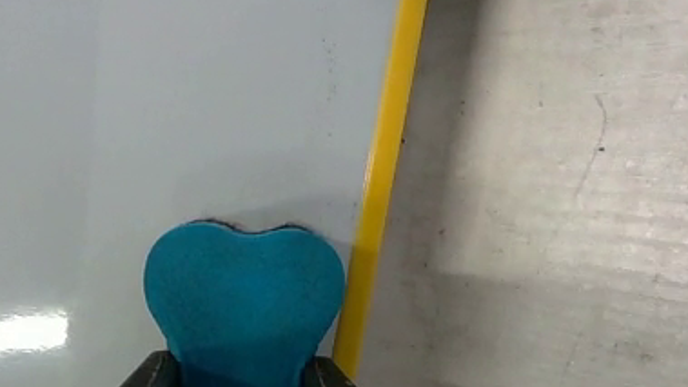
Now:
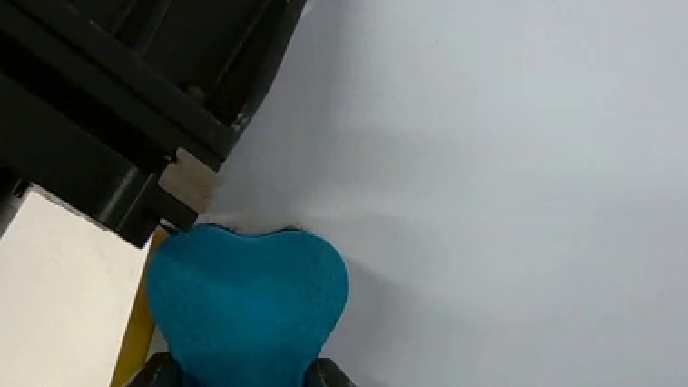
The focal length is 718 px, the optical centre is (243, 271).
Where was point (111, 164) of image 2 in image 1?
moved
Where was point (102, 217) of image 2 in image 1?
moved
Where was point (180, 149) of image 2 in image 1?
moved
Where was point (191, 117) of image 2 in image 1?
moved
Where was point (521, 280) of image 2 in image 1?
out of view
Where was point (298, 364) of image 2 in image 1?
on the gripper
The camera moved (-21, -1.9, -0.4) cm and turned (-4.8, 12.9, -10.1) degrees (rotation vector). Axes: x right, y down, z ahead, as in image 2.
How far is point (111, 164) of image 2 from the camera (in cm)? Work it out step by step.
Same point in image 1: it moved, so can't triangulate
Depth ≈ 10.5 cm
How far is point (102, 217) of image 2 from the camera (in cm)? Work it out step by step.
Same point in image 1: it moved, so can't triangulate
Depth ≈ 10.6 cm
